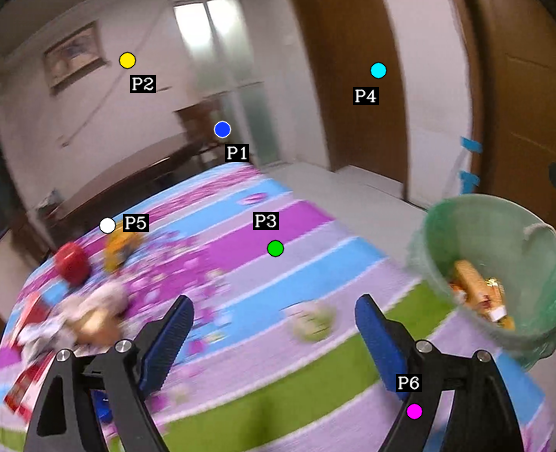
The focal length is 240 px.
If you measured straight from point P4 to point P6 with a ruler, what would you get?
1.77 metres

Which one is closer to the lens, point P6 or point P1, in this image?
point P6

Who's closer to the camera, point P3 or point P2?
point P3

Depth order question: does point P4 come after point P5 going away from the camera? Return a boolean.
true

